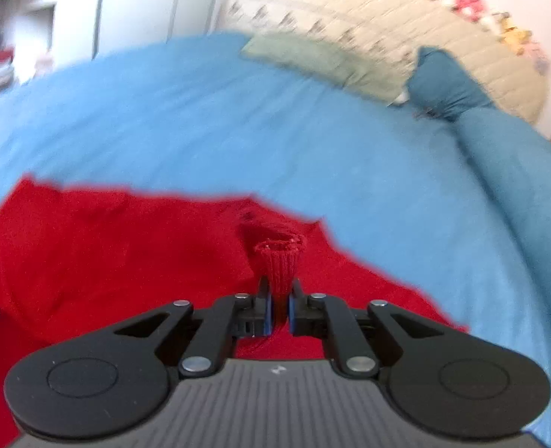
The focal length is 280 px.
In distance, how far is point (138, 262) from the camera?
0.221 m

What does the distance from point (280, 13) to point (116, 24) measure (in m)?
0.757

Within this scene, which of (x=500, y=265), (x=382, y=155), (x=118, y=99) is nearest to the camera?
(x=500, y=265)

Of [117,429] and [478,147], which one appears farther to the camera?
[478,147]

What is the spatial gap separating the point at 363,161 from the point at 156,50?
0.811 m

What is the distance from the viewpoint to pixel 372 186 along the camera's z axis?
45.5 cm

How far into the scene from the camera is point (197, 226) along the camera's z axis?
0.893ft

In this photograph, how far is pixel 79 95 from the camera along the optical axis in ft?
1.429

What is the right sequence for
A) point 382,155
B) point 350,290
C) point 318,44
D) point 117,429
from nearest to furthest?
point 117,429, point 350,290, point 382,155, point 318,44

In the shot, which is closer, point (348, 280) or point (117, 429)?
point (117, 429)

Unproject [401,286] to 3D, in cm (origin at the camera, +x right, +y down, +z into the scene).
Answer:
(13.8, 6.8, 27.9)

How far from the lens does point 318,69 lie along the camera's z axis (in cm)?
86.2

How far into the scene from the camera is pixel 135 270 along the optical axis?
214 millimetres

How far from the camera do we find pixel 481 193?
585 millimetres

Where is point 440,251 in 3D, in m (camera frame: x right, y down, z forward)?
(0.240, 0.040, 0.355)

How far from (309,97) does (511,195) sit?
628 millimetres

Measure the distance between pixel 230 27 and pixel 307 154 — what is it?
1156mm

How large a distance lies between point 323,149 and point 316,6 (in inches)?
39.56

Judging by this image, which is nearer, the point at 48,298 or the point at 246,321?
the point at 246,321

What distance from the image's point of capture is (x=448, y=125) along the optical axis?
0.931 metres

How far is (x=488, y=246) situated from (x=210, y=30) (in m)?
1.667

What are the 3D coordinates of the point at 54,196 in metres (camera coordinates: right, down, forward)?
(-0.250, -0.032, 0.241)

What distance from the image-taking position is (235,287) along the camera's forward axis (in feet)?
0.761
